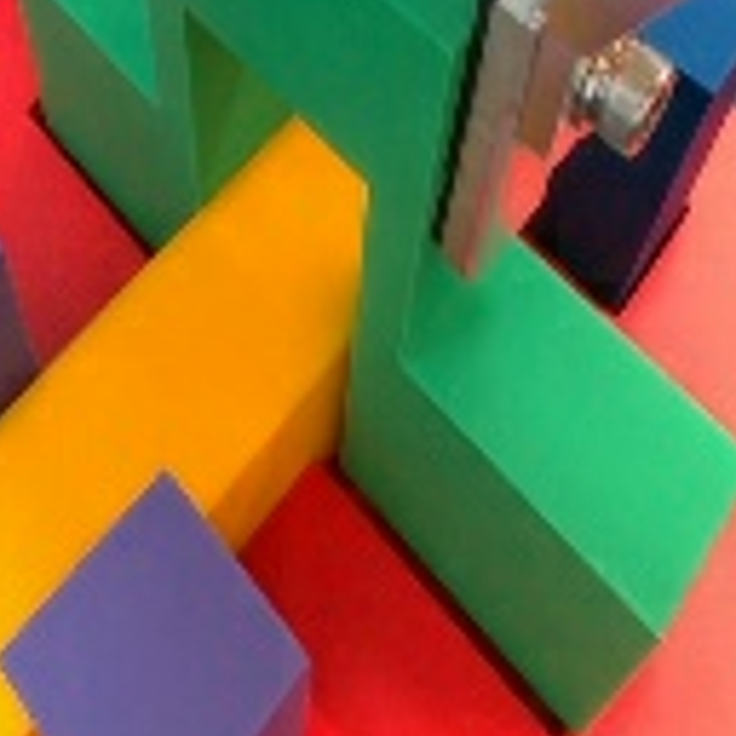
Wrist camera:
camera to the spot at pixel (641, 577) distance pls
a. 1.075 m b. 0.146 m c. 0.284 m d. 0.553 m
b
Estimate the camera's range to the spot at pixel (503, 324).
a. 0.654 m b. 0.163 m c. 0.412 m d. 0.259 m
b
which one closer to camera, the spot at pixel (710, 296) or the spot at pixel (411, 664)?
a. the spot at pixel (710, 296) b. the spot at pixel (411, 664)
b
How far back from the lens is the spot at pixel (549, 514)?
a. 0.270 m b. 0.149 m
b
